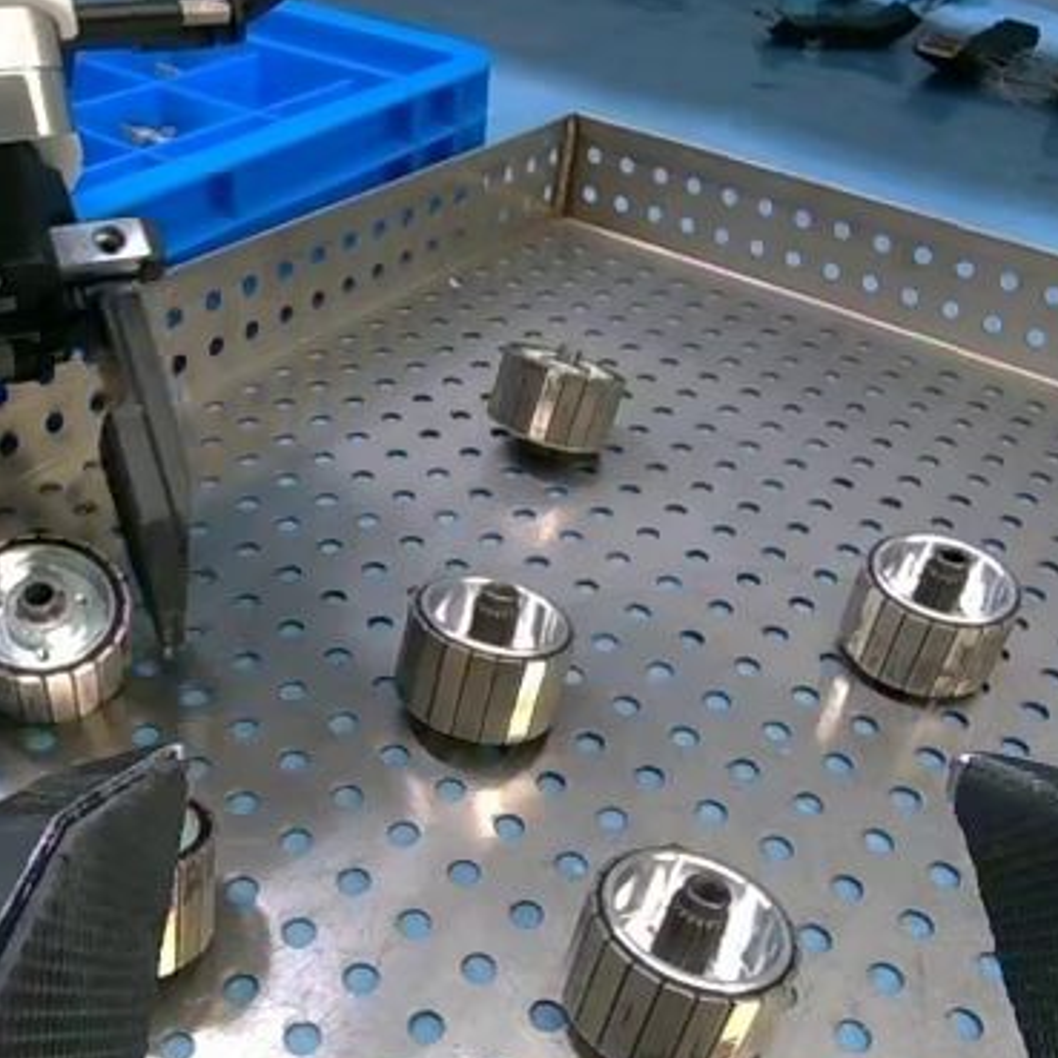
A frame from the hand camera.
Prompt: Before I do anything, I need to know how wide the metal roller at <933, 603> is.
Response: 3.5 centimeters

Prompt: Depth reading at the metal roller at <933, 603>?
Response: 25.8 centimeters

